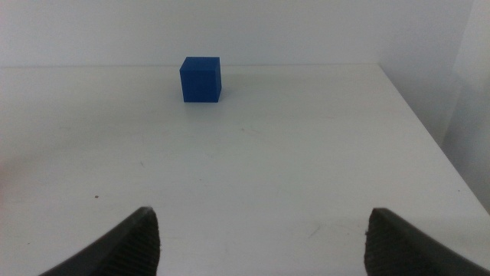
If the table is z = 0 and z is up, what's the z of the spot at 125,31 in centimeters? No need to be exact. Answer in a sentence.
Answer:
Its height is 6 centimetres.
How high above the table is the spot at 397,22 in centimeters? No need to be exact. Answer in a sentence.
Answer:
It's 7 centimetres up.
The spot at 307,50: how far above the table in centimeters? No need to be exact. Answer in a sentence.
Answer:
Its height is 2 centimetres.
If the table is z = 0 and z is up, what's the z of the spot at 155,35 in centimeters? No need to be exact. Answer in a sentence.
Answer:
It's 5 centimetres up.
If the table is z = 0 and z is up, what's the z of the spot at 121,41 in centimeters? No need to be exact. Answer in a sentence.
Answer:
It's 4 centimetres up.
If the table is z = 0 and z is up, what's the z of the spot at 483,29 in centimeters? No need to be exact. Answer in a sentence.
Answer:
Its height is 8 centimetres.
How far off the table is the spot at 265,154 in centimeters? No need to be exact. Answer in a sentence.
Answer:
Its height is 0 centimetres.
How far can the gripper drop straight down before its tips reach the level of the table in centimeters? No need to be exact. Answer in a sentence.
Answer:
I'd estimate 15 centimetres.
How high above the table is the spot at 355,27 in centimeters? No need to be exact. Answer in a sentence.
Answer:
Its height is 6 centimetres.
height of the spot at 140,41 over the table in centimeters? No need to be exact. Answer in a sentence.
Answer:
It's 4 centimetres up.
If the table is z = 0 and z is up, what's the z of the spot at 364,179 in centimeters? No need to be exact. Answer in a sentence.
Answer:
It's 0 centimetres up.
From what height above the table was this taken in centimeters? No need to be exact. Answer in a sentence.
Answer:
It's 24 centimetres up.
